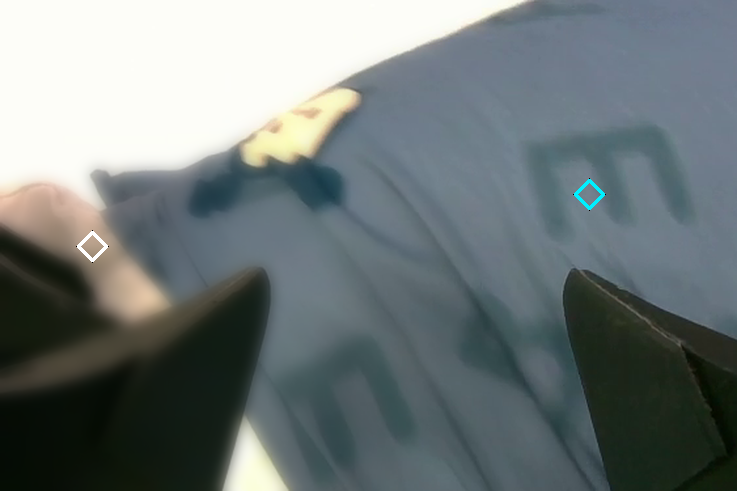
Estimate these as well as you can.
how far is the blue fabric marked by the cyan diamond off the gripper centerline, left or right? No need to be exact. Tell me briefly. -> Maybe 7 centimetres to the right.
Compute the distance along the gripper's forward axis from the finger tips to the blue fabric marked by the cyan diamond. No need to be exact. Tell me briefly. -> 5 centimetres in the pointing direction.
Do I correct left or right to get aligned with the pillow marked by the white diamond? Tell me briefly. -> The pillow marked by the white diamond? left.
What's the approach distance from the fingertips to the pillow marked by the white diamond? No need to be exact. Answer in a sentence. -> I'd say 6 centimetres.
